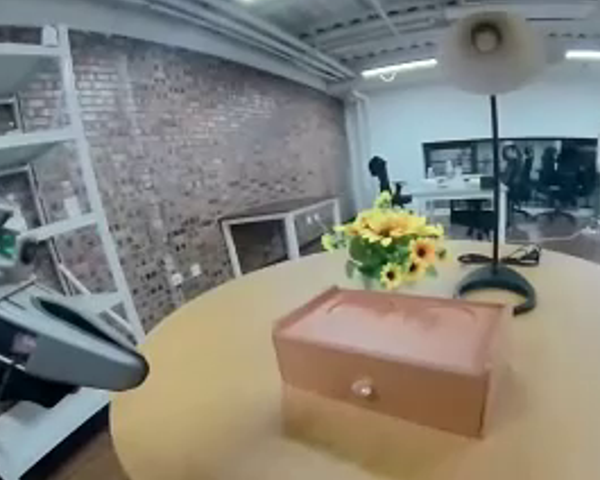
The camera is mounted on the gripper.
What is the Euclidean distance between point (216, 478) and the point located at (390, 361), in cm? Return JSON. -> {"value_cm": 18.5}
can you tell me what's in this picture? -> a round wooden table with a reddish-brown box, some yellow and orange flowers and a lamp on it, in a room with a brick wall and shelves on the left.
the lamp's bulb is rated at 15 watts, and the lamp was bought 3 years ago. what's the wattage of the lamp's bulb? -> 15 watts
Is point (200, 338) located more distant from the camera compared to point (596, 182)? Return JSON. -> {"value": false}
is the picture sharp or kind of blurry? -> a bit soft and blurry
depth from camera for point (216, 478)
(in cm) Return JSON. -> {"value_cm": 23.7}
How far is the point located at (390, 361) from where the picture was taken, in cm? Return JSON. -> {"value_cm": 27.6}
